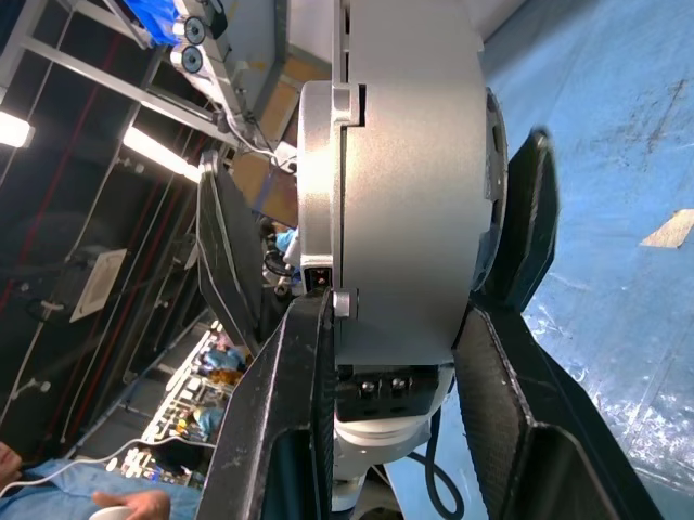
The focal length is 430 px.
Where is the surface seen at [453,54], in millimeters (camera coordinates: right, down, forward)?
(21, -39, 80)

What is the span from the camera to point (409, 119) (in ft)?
0.250

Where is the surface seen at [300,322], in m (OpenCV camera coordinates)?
(-0.007, 0.011, 0.078)

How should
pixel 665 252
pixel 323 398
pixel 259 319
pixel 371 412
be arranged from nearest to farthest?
pixel 323 398
pixel 259 319
pixel 371 412
pixel 665 252

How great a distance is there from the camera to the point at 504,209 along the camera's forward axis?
3.73 inches

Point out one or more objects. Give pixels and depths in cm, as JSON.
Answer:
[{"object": "housing", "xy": [396, 184], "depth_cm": 7.7}]

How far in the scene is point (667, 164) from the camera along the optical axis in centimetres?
26.2

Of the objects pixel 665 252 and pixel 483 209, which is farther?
pixel 665 252

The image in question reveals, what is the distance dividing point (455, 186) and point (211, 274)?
62mm

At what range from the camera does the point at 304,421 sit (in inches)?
2.39

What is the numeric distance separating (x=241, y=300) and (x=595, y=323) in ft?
0.763

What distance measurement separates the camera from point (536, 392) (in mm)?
63

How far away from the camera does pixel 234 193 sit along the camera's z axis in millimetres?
109

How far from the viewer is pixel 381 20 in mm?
83

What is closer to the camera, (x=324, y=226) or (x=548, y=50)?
(x=324, y=226)

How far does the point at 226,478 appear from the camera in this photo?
0.188 feet

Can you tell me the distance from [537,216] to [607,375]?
0.617 feet

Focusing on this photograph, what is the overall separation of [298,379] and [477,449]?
1.43 inches
